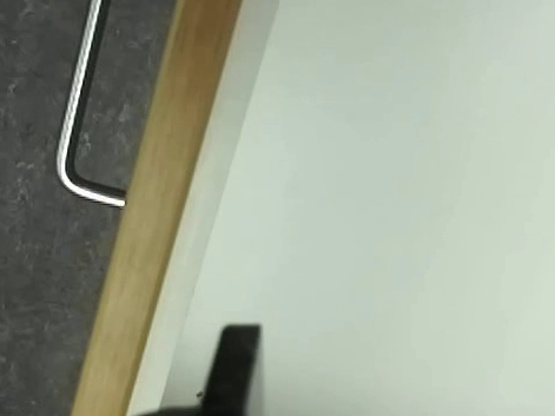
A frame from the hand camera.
Quick one: depth of the spot at pixel <408, 134>?
A: 40.9cm
B: 19.5cm
C: 28.2cm
D: 59.3cm
A: 40.9cm
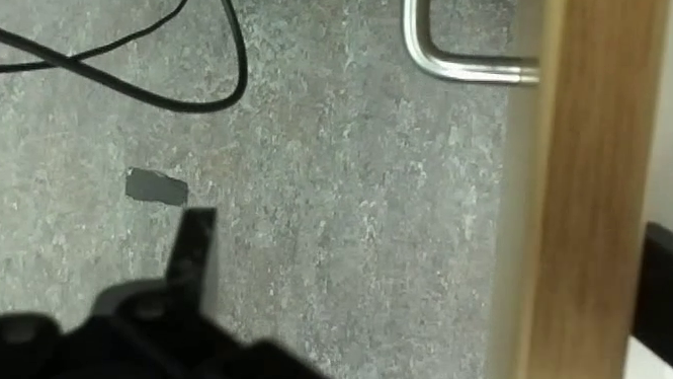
Quick one: depth of the spot at pixel <20, 362>?
A: 10.0cm
B: 4.8cm
A: 10.0cm
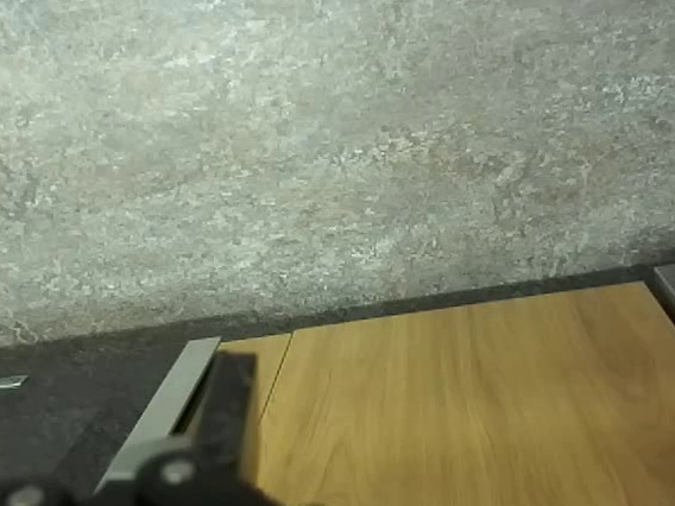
Quick one: depth of the tan cabinet door at <493, 417>?
A: 41.9cm
B: 85.2cm
B: 85.2cm
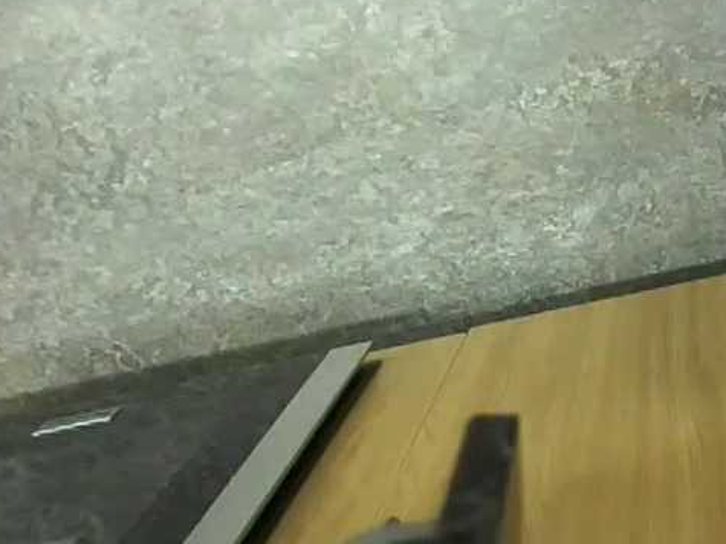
Quick one: depth of the spot at pixel <390, 20>?
A: 119.7cm
B: 63.8cm
A: 119.7cm
